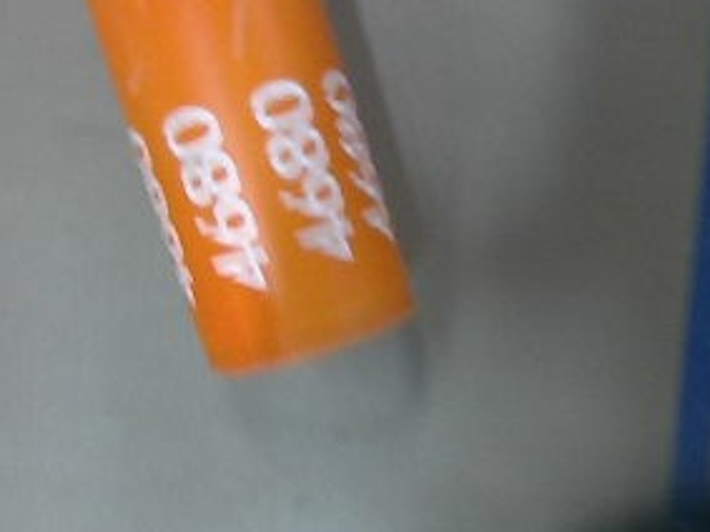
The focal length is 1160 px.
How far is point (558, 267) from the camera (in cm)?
27.2
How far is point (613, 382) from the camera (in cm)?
27.6
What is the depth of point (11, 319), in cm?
27.2
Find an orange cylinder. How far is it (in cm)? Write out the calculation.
Position in the image: (219, 48)
Edge pixels: (145, 179), (356, 115)
Apparent size = sqrt((356 - 145)**2 + (179 - 115)**2) = 220 px
Actual size ~ 4.4 cm
Distance from the camera = focal length * actual size / apparent size = 1160 * 4.4 / 220 = 23.2 cm
